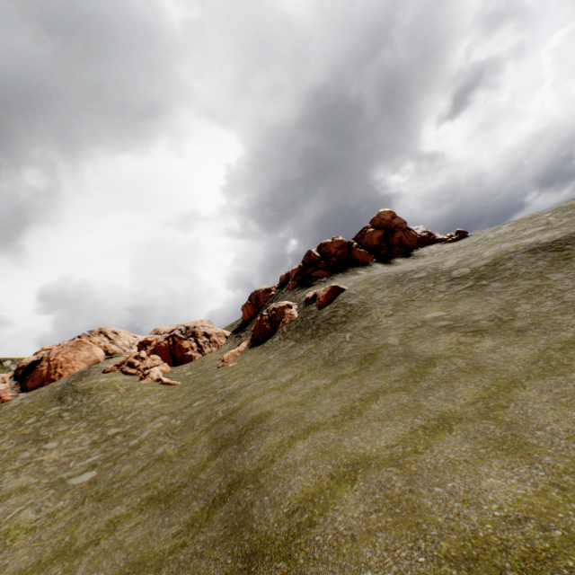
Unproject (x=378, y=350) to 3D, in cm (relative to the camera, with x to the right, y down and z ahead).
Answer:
(476, 330, 1500)

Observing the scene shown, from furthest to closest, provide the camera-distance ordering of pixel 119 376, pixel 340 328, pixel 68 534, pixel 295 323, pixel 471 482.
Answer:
pixel 119 376
pixel 295 323
pixel 340 328
pixel 68 534
pixel 471 482

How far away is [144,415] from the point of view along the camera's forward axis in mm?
20453

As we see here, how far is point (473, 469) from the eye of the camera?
6.08 metres

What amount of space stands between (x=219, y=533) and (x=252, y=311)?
36.7 meters

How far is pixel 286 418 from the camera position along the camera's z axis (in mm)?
11727

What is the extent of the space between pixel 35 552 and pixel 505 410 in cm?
1647

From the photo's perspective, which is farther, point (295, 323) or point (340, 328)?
point (295, 323)

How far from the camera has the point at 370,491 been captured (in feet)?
20.5

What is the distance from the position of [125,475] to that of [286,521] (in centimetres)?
1084

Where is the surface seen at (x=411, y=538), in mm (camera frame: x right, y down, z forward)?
(2150, 4371, 5004)

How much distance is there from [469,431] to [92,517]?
13919mm

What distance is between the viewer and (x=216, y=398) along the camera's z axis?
61.4ft

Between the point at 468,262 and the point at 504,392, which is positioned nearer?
the point at 504,392

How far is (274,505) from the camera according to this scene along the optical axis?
7.20 meters

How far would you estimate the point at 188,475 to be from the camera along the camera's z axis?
37.1 ft

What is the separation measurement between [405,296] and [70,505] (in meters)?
21.7

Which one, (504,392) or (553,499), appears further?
(504,392)

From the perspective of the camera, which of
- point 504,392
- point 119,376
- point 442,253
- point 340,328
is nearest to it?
point 504,392

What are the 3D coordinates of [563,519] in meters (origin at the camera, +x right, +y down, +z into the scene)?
(4.39, 3.69, 4.57)

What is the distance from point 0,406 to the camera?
31.7 meters

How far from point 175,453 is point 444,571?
1271 cm

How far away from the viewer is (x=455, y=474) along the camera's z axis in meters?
6.03
